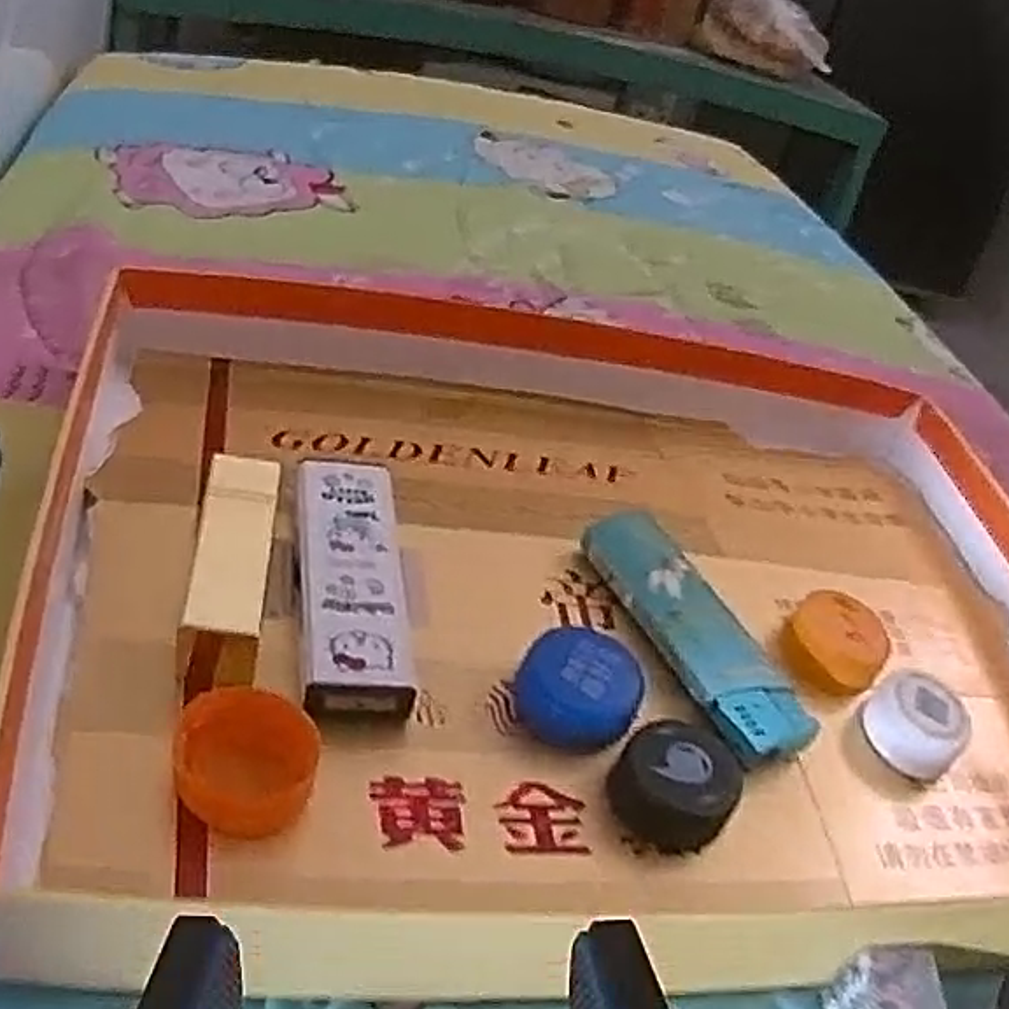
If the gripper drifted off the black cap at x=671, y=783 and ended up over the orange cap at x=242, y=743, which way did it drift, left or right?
left
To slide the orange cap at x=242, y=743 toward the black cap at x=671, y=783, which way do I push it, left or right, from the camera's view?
right
